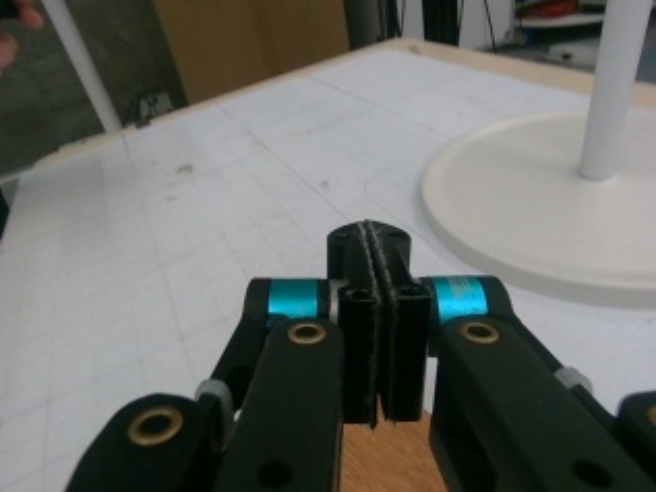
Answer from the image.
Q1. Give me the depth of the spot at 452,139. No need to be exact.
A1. 37 centimeters

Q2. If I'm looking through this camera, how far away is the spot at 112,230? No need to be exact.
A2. 36 centimeters

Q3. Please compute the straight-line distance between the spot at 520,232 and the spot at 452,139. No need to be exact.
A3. 16 centimeters

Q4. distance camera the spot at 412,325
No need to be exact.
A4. 7 centimeters

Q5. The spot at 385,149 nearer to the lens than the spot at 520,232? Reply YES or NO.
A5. NO

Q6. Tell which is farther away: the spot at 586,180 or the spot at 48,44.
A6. the spot at 48,44

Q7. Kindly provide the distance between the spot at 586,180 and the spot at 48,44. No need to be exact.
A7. 266 centimeters

